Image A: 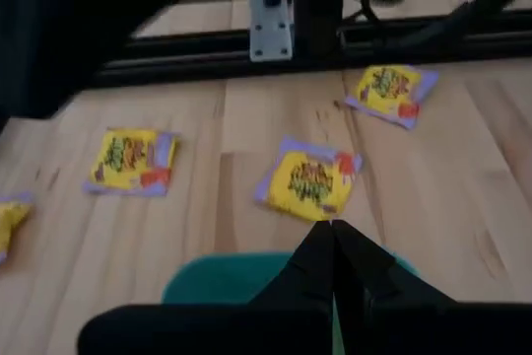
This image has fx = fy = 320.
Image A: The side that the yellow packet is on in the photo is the left.
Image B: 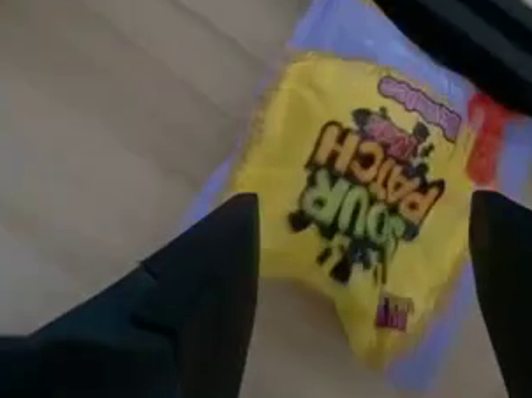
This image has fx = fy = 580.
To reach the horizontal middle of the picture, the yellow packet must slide left.
